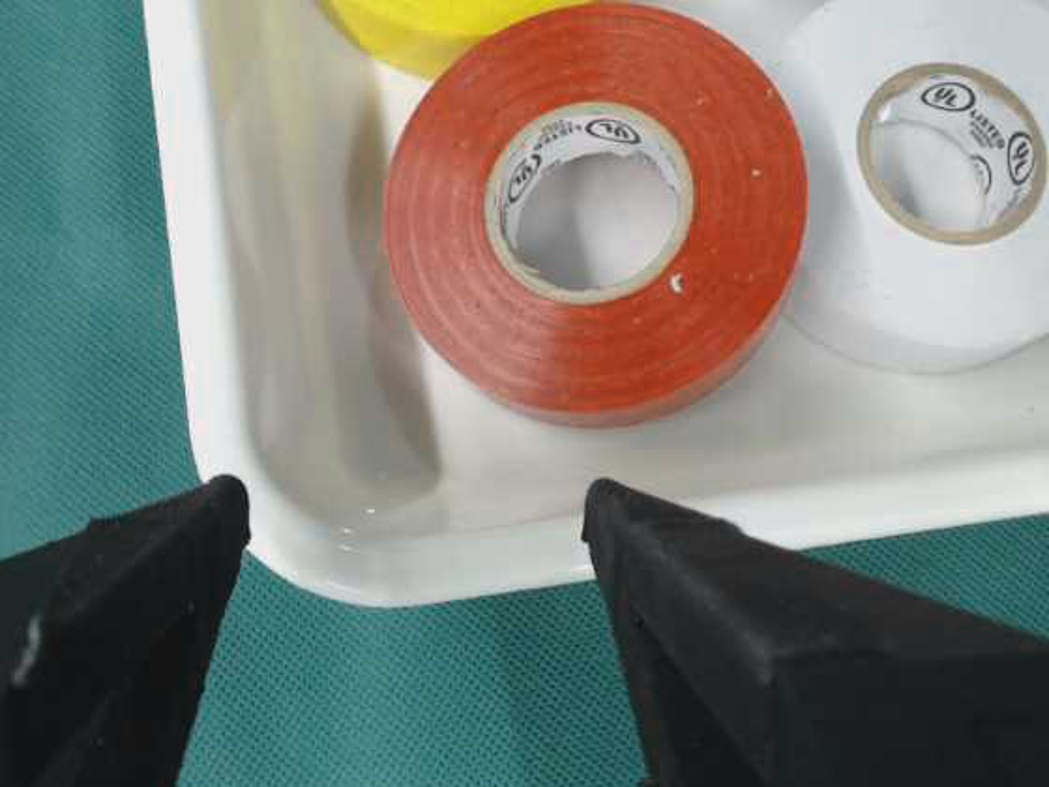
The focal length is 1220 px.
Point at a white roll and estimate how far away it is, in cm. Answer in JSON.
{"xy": [943, 291], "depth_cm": 22.4}
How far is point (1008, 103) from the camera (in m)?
0.233
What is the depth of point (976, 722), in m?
0.081
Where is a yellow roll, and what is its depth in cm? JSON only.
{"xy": [418, 36], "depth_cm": 23.2}
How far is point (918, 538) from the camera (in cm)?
23.5
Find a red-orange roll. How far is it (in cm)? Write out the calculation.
Pixel: (622, 79)
Opposite edges: (402, 141), (787, 281)
Apparent size = √((787 − 402)² + (281 − 141)²) = 410 px
Actual size ≈ 7.3 cm
Distance from the camera = focal length × actual size ÷ apparent size = 1220 × 7.3 ÷ 410 = 21.7 cm
